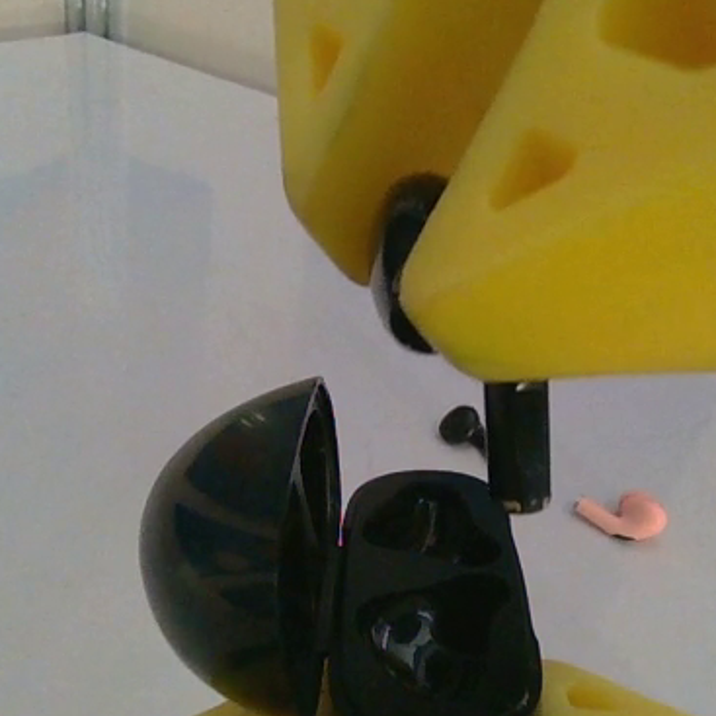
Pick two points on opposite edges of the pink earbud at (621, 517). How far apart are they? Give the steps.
Real size ≈ 3.2 cm
Endpoints: (576, 517), (668, 517)
Size in the image = 668 - 576 = 92 px
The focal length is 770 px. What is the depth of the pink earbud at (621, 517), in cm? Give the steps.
Depth = focal length · real size / size in the image = 770 · 3.2 / 92 = 26.8 cm
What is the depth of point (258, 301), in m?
0.352
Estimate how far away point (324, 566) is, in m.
0.082
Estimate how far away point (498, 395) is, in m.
0.078
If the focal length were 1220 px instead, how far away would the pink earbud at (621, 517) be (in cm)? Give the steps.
Depth = focal length · real size / size in the image = 1220 · 3.2 / 92 = 42.4 cm
